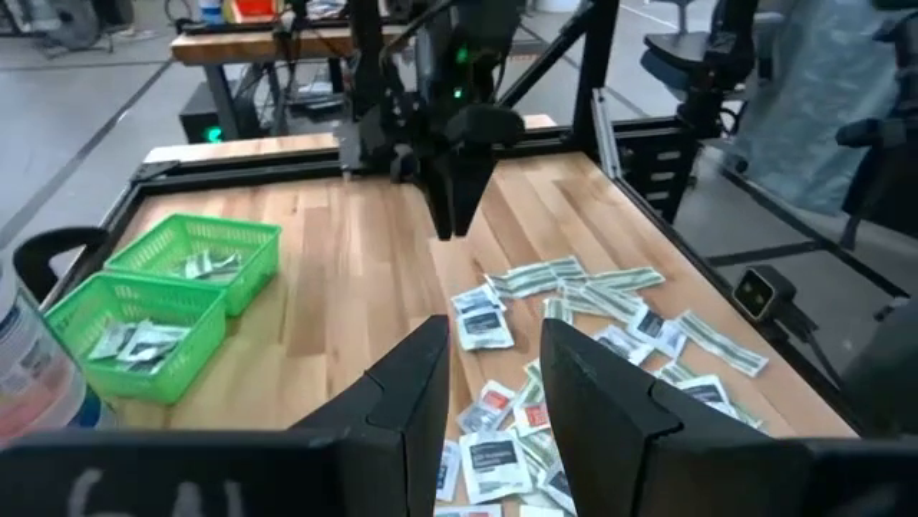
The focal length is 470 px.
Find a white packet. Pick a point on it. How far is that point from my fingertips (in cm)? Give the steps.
Where the fingertips would meet: pixel (504, 345), depth ≈ 11.0 cm
White packet: pixel (495, 468), depth ≈ 37.6 cm
Forward = object depth - fingertip depth = 37.6 - 11.0 = 26.6 cm
Right of the fingertips ≈ 1.7 cm
Down from the fingertips ≈ 14.7 cm
Total distance = sqrt(forward^2 + right^2 + down^2) = sqrt(26.6^2 + 1.7^2 + 14.7^2) = 30.4 cm
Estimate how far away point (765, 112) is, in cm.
259.7
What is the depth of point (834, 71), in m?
2.205
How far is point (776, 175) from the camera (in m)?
2.643
